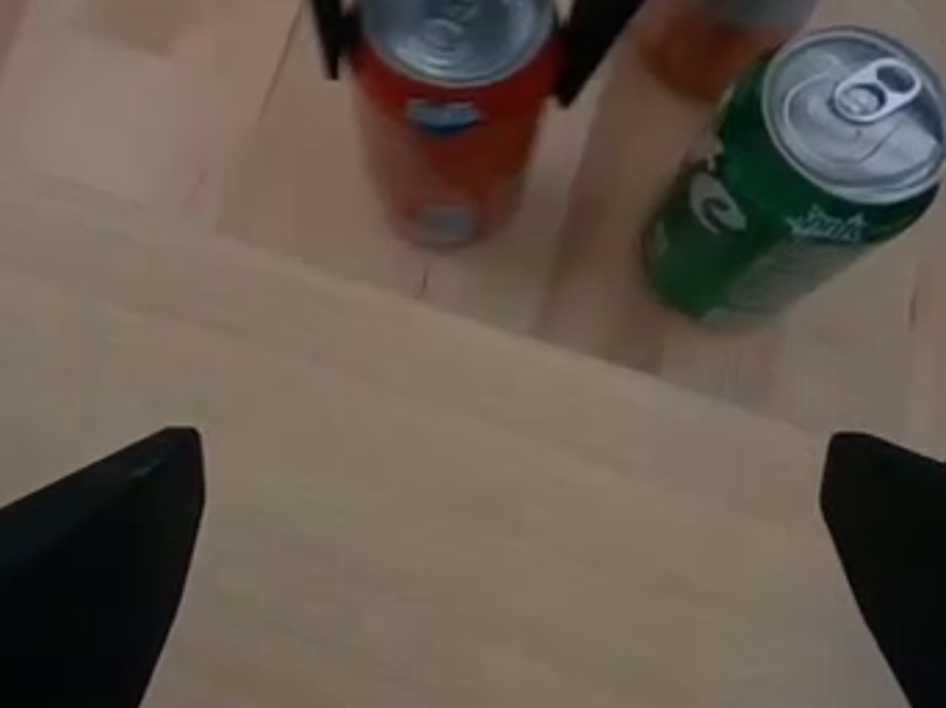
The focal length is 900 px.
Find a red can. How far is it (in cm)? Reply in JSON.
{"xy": [455, 48], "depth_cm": 24.2}
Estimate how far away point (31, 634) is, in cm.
7.0
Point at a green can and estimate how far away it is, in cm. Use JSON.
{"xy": [806, 186], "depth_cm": 24.1}
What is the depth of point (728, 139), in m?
0.258
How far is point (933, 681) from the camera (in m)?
0.088
